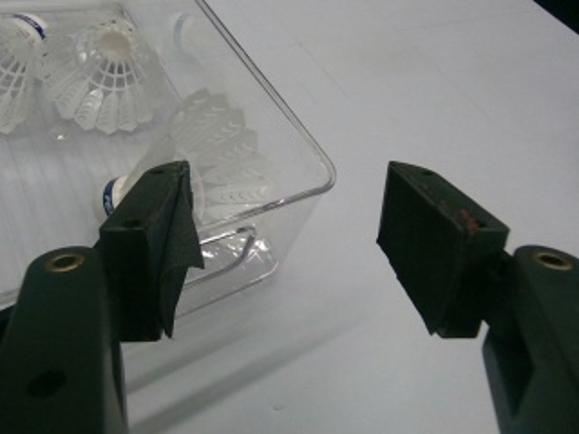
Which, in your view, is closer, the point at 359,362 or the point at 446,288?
the point at 446,288

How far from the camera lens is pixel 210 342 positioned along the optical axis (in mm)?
173

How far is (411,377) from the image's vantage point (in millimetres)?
193

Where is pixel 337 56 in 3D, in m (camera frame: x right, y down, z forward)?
(0.041, -0.137, 0.339)

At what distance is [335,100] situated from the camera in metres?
0.303

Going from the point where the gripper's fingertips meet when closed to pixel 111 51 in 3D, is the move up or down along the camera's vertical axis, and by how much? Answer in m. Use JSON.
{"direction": "up", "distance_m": 0.098}

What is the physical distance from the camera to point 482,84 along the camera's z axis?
0.380 metres

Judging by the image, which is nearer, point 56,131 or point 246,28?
point 56,131

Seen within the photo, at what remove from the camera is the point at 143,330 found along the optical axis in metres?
0.081

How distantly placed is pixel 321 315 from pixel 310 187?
2.92 inches

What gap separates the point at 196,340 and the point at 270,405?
0.139 feet

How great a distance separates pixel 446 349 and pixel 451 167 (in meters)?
0.143

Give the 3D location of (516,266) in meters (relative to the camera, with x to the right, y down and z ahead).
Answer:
(0.043, 0.009, 0.076)

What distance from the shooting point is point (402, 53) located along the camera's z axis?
371mm

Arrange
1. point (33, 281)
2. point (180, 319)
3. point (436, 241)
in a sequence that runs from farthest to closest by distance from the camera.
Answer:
point (180, 319) > point (436, 241) > point (33, 281)

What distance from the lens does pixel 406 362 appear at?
0.645ft

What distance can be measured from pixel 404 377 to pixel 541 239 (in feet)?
0.521

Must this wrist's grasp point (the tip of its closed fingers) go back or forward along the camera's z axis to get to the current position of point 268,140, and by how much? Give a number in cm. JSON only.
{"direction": "forward", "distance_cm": 6.5}

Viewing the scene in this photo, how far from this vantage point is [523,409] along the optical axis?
0.064 m

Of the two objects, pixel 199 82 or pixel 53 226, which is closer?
pixel 53 226

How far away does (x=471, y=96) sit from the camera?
36.2 centimetres

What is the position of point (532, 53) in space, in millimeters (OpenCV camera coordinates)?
(270, -183, 450)

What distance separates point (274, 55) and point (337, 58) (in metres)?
0.058

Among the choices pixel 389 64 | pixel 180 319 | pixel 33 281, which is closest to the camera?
pixel 33 281

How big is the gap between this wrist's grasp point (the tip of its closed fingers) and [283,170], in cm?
6.4

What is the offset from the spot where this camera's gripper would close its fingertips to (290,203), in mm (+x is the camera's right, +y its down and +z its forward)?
(1, 0, 25)

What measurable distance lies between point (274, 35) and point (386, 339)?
10.18 inches
